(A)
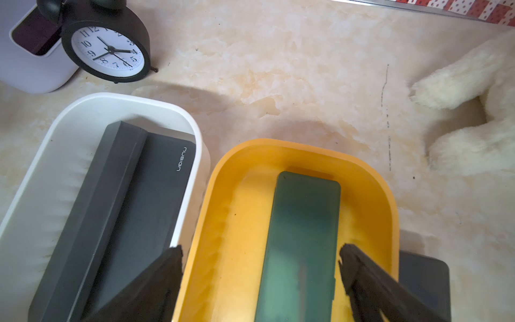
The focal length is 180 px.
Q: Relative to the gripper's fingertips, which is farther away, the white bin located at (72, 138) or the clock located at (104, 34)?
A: clock
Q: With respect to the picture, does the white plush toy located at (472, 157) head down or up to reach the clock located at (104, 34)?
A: up
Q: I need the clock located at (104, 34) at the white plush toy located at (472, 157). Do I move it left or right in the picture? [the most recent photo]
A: right
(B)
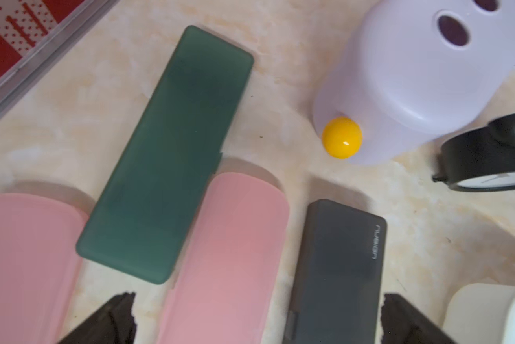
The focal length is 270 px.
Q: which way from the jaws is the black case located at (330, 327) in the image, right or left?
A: right
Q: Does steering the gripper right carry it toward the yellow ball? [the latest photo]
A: Yes
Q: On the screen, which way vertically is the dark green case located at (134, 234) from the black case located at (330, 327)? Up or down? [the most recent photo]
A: up
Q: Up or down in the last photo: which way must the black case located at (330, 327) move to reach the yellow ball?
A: up
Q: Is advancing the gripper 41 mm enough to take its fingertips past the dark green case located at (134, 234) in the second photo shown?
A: No
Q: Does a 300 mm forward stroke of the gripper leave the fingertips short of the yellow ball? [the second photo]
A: No
